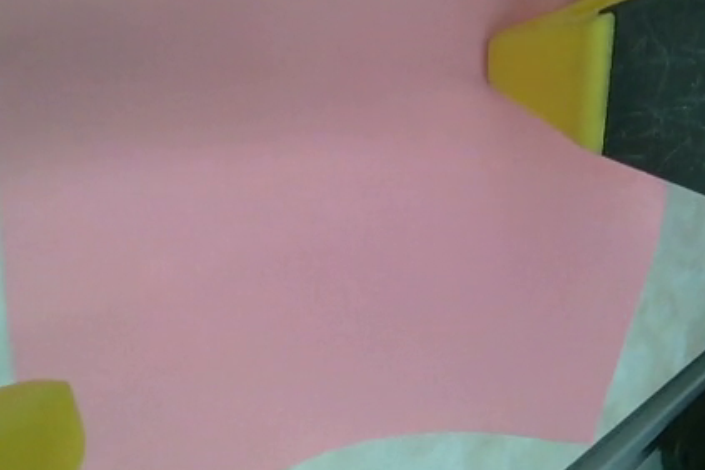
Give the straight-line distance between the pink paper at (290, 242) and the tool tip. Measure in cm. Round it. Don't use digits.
Thirteen centimetres.
